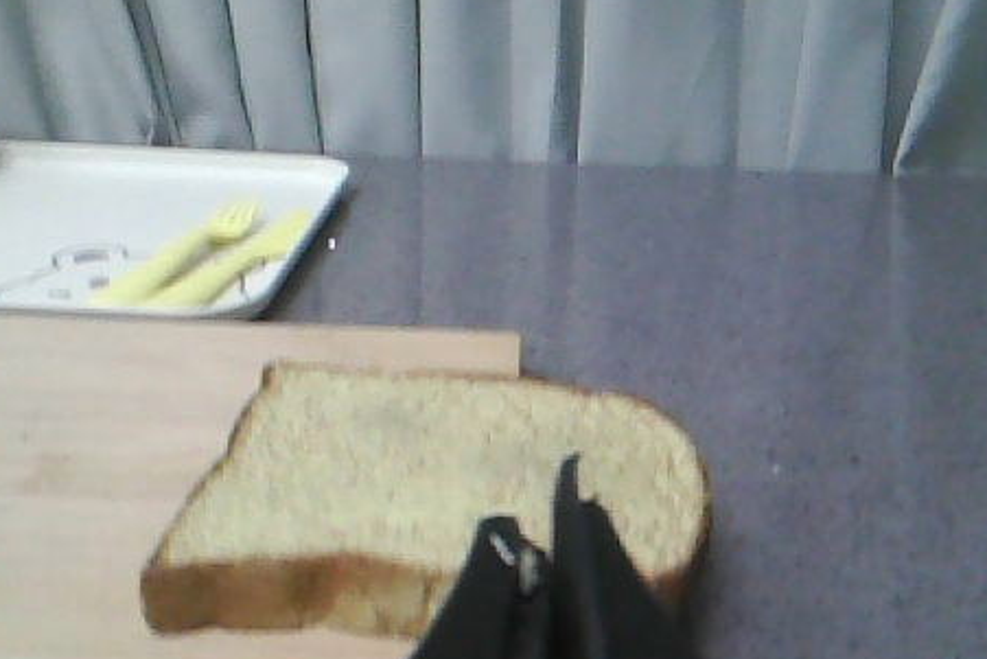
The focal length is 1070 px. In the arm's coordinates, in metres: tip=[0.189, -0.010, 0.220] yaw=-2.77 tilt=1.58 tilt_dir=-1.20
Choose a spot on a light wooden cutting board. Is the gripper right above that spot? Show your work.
Light wooden cutting board: pixel (18, 456)
Going straight down, the gripper lands: below the image
Gap right in the image ≈ -0.163 m
Gap up in the image ≈ 0.201 m
Image right, in the arm's axes = (cos(yaw), sin(yaw)) = (cos(-2.77), sin(-2.77)) = (-0.932, -0.363)
Image up, in the arm's axes = (-sin(yaw), cos(yaw)) = (0.363, -0.932)
Move = gap right * image right + gap up * image up = -0.163 * (-0.932, -0.363) + 0.201 * (0.363, -0.932) = (0.225, -0.128) m
New position = tip + move = (0.189, -0.010) + (0.225, -0.128) = (0.414, -0.138) m
Length of the move = sqrt(0.225^2 + (-0.128)^2) = 0.259 m
Lined up (within 0.02 m)? 0.259 >= 0.02, so no
